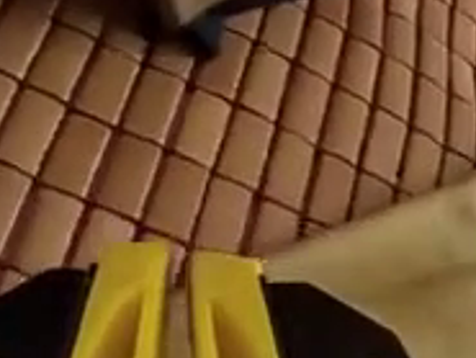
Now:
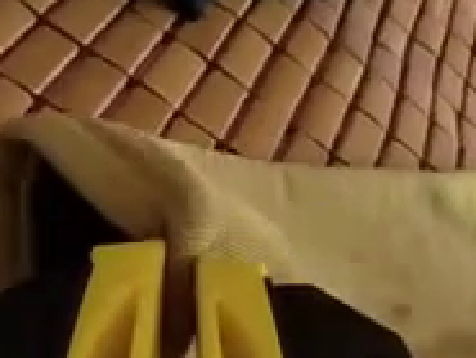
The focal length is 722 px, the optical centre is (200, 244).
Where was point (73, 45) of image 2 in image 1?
[104, 127]
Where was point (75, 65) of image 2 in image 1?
[111, 151]
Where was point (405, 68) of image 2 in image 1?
[419, 33]
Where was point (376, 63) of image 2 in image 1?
[391, 39]
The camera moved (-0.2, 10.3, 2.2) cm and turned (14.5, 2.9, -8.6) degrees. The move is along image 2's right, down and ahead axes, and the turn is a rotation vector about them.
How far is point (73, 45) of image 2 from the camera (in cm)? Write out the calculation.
Match in image 1: (104, 127)
Lens distortion: too large to triangulate
Depth by eye ≈ 28.5 cm
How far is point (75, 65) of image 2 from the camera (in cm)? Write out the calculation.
Match in image 1: (111, 151)
Lens distortion: small
With the camera's turn undone = (111, 151) rotated by (-14.5, -2.9, 8.6) degrees = (75, 319)
Shift in y = 319 - 65 = 254 px
Pixels from centre = 319 - 244 = 75 px
Depth = (focal length × move down - pixels from centre × move ahead) / shift = (722 × 10.3 - 75 × 2.2) / 254 = (7436.6 - 165) / 254 = 7271.6 / 254 = 28.6 cm
